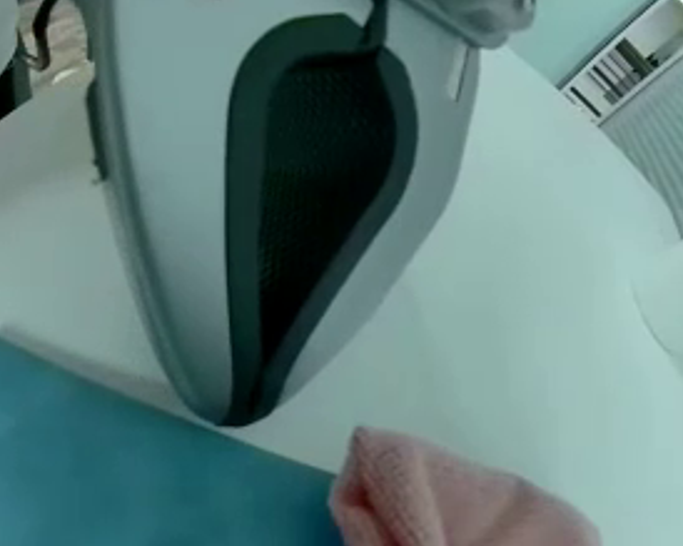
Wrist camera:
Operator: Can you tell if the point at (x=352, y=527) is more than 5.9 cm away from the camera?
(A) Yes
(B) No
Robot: A
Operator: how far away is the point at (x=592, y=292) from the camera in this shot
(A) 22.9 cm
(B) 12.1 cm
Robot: A
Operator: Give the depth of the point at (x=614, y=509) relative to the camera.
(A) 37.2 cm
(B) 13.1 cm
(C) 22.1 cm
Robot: B
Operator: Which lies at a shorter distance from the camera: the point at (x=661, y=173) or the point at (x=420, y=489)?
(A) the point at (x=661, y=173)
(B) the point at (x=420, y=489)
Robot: B
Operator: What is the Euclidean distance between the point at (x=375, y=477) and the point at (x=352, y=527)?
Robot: 1.5 cm
